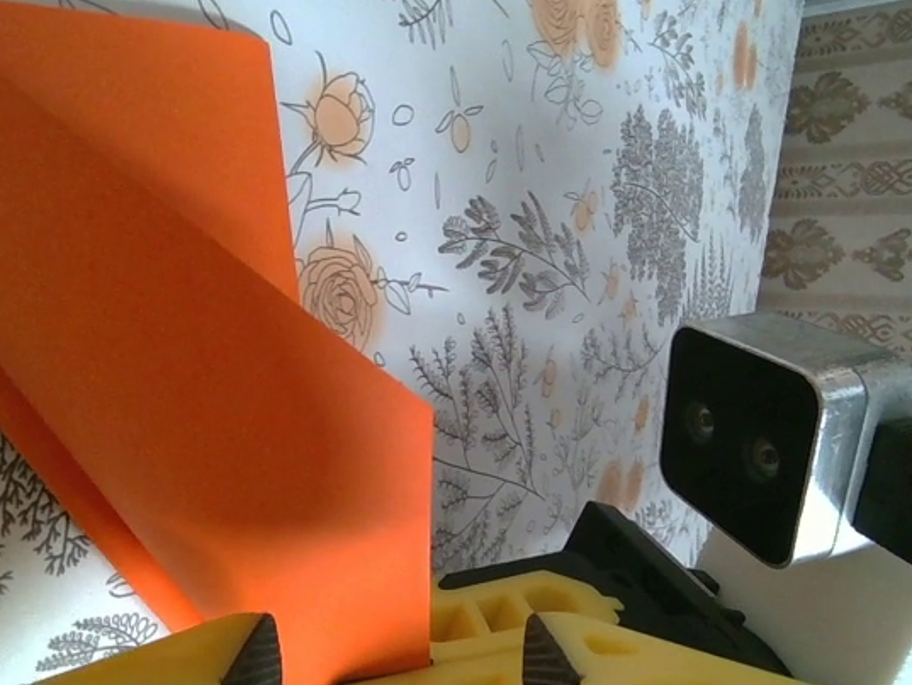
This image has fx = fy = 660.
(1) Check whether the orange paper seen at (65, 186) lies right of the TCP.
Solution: No
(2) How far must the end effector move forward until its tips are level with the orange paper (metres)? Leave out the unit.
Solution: 0.014
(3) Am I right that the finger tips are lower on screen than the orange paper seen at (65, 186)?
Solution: Yes
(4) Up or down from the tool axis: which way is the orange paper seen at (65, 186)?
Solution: up
